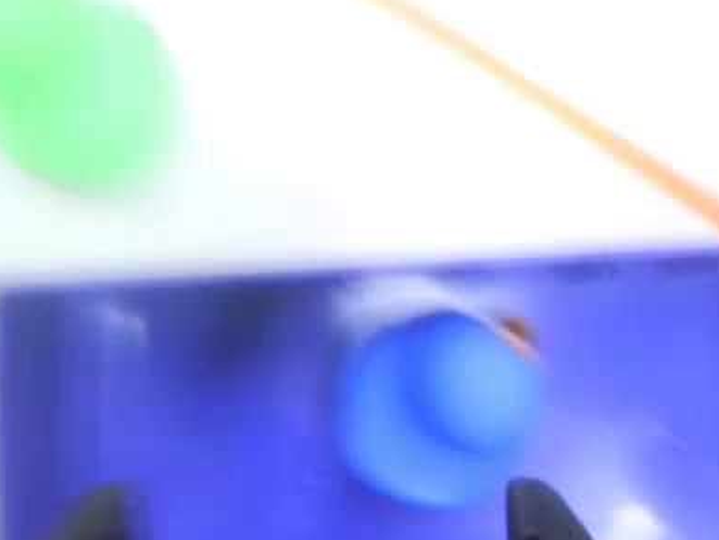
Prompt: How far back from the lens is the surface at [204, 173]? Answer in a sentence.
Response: From the lens, the surface at [204, 173] is about 9.3 inches away.

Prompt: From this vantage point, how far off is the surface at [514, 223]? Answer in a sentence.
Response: The z-distance from the camera to the surface at [514, 223] is 9.5 inches.

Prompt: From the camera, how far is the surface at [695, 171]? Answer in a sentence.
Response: As far as I can tell, the surface at [695, 171] is 9.9 inches from the camera.

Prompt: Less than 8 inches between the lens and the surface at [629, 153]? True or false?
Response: false

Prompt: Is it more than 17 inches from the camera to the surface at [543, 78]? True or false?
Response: false

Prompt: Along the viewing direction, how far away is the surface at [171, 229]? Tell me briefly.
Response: The surface at [171, 229] is at a depth of 9.0 inches.

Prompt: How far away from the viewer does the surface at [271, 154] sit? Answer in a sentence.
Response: The photo places the surface at [271, 154] at a depth of 9.4 inches.

